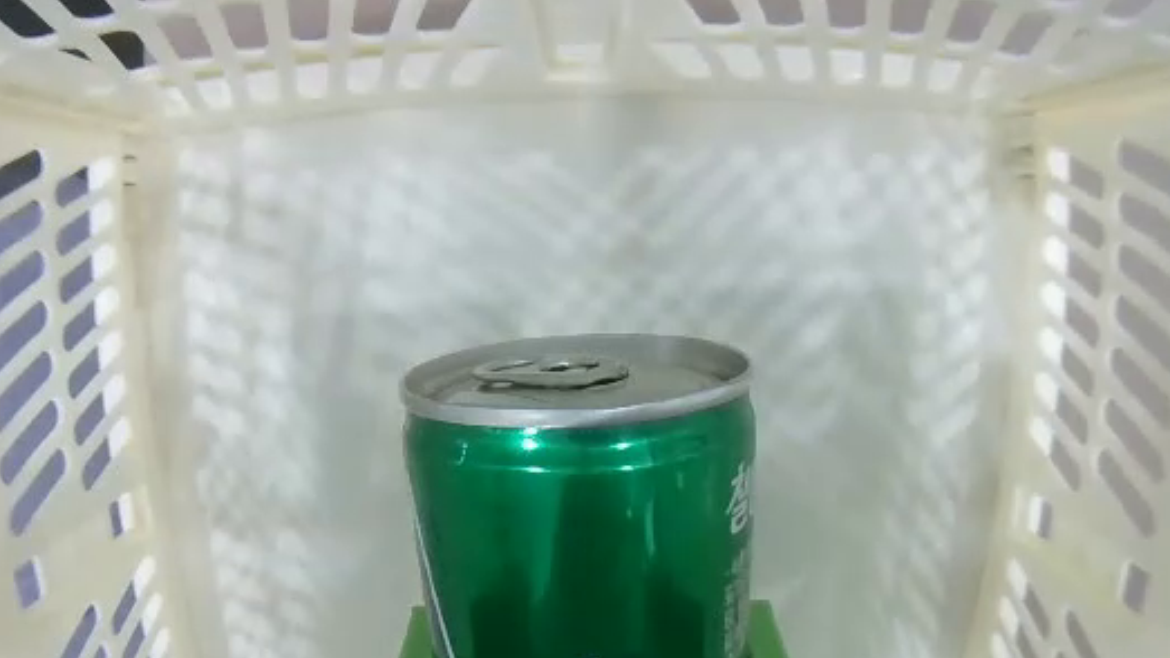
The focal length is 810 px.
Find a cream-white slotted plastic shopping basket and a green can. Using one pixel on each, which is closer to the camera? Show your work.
Cream-white slotted plastic shopping basket: pixel (200, 157), depth ≈ 18.9 cm
Green can: pixel (582, 464), depth ≈ 10.0 cm
Compare the depths: 10.0 < 18.9
Closer: green can
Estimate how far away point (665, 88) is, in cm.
17.7
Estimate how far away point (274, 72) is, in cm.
14.9
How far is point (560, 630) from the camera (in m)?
0.106
